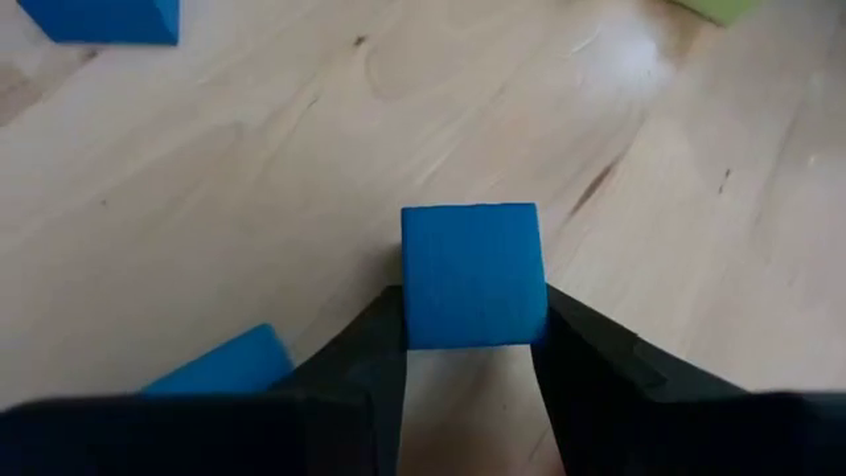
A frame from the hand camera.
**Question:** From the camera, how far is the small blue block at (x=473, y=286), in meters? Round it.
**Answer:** approximately 0.09 meters

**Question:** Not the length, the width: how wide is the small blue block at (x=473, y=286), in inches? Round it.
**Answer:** approximately 1 inch

